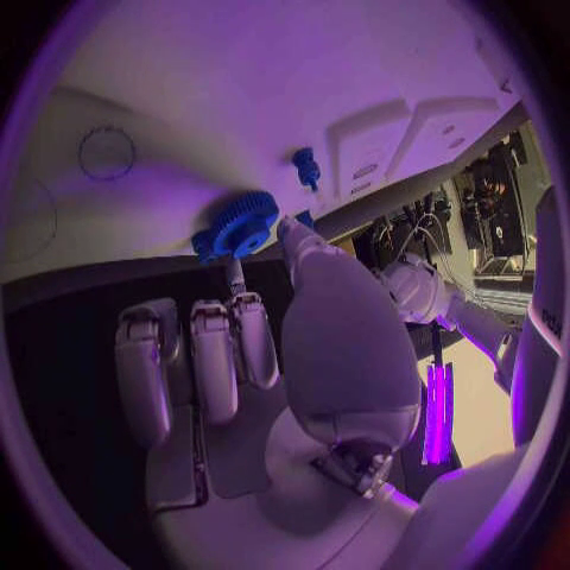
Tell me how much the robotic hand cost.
The photo can't show its price.
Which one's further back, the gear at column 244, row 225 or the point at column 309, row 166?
The gear
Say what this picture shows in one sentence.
It shows a fisheye view of a robotic hand at a blue toothed part near a pale surface, under purple-tinted light.
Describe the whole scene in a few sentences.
A pale robotic hand with several jointed fingers reaches toward a blue toothed part by a light-coloured surface, where another small blue part also sits. Purple light tints much of the view, and the round edge of a wide-angle lens frames it. On the right are another pale robotic-looking arm, a glowing purple strip and some cables and equipment in the background.
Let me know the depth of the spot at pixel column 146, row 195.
0.061 m
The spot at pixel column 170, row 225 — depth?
0.098 m
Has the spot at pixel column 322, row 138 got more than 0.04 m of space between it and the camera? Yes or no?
Yes
